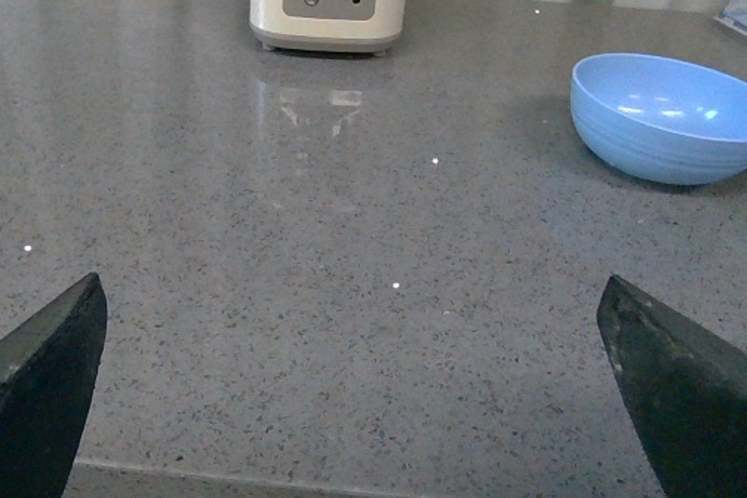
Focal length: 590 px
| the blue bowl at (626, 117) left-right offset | right 8in |
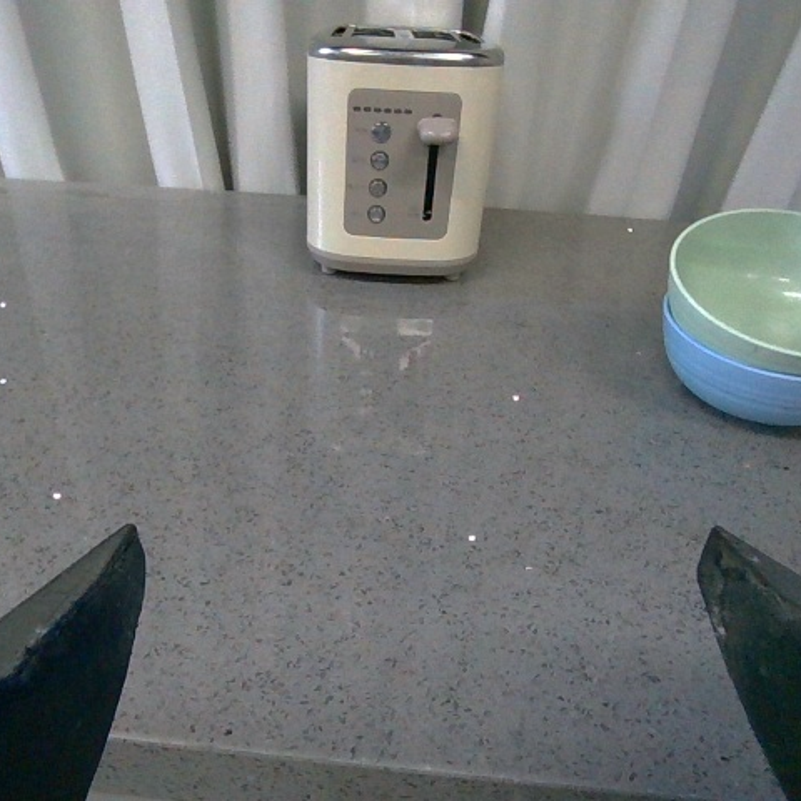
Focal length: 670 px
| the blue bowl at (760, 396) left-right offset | right 9in |
